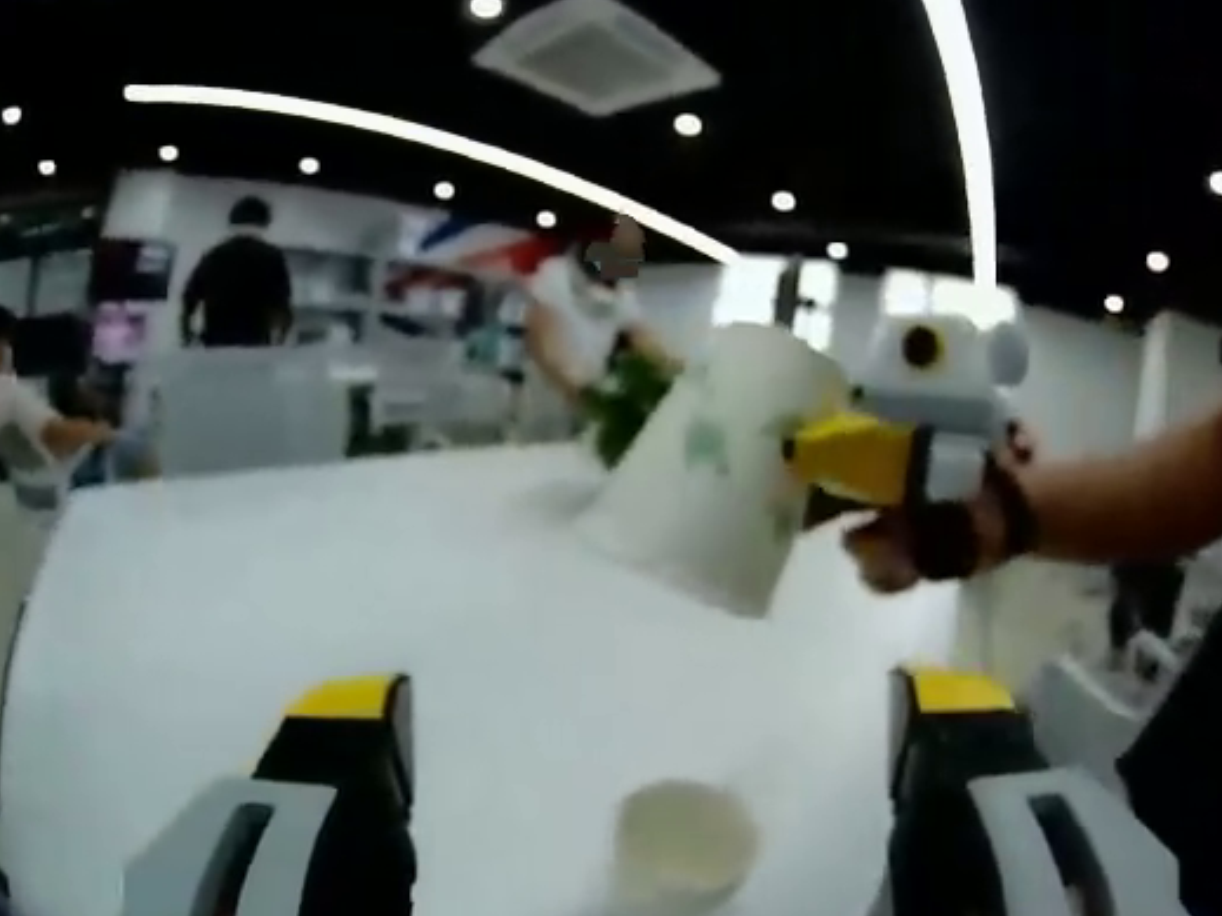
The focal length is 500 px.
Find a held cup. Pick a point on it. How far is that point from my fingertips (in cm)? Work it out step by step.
Where the fingertips would meet: pixel (620, 656), depth ≈ 12.4 cm
Held cup: pixel (705, 486), depth ≈ 14.0 cm
Ahead = object depth − fingertip depth = 14.0 − 12.4 = 1.6 cm
Right of the fingertips ≈ 2.3 cm
Down from the fingertips ≈ -4.4 cm
Total distance = √(ahead² + right² + down²) = √(1.6² + 2.3² + (-4.4)²) = 5.2 cm
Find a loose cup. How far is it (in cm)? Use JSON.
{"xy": [681, 846], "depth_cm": 18.1}
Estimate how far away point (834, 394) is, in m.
0.147
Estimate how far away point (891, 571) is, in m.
0.233
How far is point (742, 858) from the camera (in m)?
0.174
